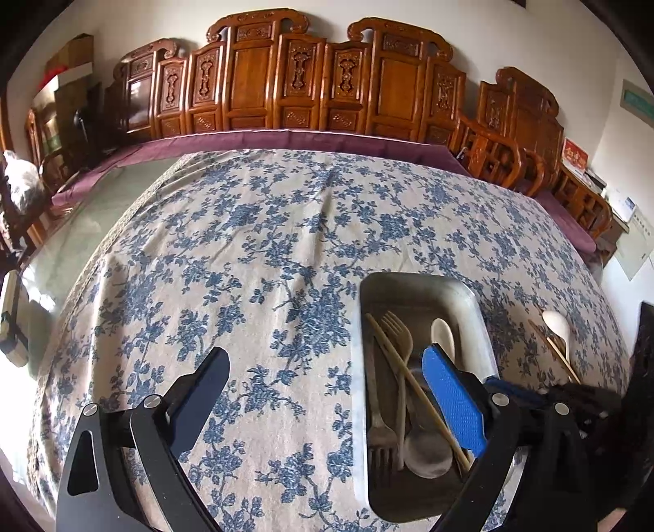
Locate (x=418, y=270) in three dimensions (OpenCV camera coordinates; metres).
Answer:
(0.121, -0.010, 0.315)

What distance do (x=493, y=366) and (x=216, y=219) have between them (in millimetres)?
401

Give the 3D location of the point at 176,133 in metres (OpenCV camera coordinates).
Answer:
(-0.820, -0.792, 1.022)

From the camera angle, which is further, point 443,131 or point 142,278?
point 443,131

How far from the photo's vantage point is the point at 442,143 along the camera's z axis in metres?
1.05

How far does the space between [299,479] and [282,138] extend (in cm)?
107.3

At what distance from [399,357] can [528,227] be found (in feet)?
1.69

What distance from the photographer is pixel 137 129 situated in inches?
38.27

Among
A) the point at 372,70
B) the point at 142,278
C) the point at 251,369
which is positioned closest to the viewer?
the point at 251,369

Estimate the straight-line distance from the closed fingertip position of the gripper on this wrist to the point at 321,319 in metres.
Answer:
0.13

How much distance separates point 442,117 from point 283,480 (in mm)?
1404

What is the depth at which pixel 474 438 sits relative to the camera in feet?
0.20

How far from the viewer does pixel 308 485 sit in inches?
5.90

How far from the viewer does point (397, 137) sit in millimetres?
1059

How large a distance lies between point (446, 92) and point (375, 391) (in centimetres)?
134.4

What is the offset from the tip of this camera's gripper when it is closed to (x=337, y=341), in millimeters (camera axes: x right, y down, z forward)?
(11, 27, 112)

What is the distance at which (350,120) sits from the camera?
40.33 inches

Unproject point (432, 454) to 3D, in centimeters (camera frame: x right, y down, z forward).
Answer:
(8.8, 14.7, 15.8)

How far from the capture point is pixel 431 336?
0.735 feet

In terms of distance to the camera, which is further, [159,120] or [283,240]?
[159,120]

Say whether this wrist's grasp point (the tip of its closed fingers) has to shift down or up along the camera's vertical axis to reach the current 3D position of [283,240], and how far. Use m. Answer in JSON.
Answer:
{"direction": "up", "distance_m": 0.086}

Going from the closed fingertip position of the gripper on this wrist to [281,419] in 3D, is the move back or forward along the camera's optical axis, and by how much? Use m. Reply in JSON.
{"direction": "forward", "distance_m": 0.056}

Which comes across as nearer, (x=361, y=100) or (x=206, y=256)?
(x=206, y=256)

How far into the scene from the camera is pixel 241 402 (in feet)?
0.63

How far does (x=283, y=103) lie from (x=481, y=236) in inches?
42.08

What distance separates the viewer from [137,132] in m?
0.98

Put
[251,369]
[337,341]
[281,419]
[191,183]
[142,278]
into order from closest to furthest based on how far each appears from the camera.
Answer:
[281,419]
[251,369]
[337,341]
[142,278]
[191,183]
